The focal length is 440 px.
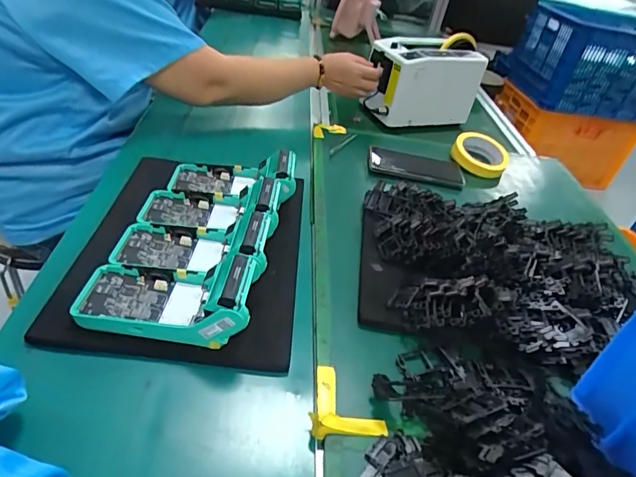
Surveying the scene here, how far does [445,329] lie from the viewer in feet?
1.511

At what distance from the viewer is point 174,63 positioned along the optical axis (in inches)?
26.82

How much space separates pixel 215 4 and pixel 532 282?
1.189 meters

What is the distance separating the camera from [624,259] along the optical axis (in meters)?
0.602

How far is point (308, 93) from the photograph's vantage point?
877mm

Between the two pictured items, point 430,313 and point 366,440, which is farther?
point 430,313

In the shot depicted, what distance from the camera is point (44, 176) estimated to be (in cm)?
73.4

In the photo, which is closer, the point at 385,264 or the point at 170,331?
the point at 170,331

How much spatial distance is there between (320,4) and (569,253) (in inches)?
36.13

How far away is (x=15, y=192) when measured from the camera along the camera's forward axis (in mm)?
741

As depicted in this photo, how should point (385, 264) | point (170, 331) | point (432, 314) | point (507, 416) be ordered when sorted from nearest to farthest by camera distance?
point (507, 416) → point (170, 331) → point (432, 314) → point (385, 264)

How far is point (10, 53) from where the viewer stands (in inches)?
24.59

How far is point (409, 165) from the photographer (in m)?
0.775

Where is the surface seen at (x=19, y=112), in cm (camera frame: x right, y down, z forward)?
(-45.8, -19.3, 68.3)

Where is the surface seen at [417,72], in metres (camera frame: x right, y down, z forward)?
(0.192, -0.323, 0.864)

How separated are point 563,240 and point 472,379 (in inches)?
12.00

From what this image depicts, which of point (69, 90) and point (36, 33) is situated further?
point (69, 90)

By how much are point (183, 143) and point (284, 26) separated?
0.538 meters

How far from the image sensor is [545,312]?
511mm

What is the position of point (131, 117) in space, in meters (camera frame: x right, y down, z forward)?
(-0.323, -0.210, 0.772)

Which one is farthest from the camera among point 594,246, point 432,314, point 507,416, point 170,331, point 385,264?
point 594,246

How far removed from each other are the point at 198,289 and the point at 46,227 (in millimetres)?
449

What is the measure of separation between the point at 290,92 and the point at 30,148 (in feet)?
1.486
